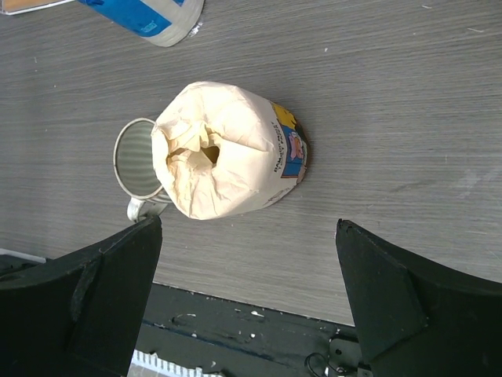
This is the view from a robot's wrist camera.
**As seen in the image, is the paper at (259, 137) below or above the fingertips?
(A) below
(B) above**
B

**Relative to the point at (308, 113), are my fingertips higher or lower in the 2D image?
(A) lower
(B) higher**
A

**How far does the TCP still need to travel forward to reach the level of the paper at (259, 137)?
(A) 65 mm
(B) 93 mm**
B

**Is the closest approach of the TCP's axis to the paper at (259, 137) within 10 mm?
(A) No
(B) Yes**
A

